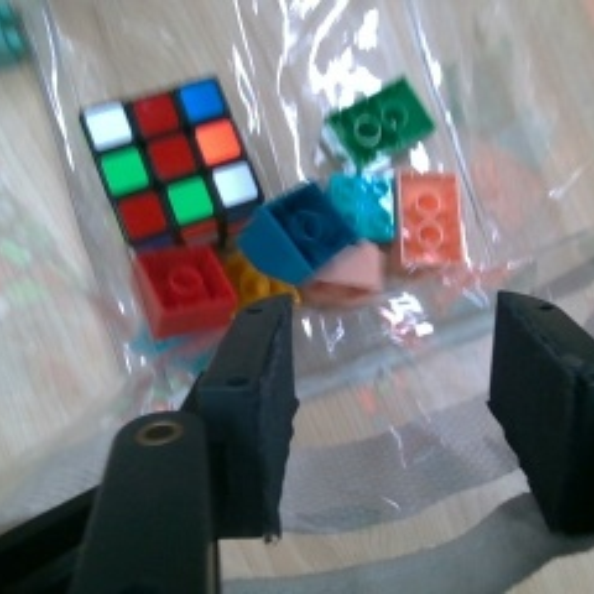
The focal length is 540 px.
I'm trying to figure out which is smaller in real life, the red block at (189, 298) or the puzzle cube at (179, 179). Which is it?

The red block

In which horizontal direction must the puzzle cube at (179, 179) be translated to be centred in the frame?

Right

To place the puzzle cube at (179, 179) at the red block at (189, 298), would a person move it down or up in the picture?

Down

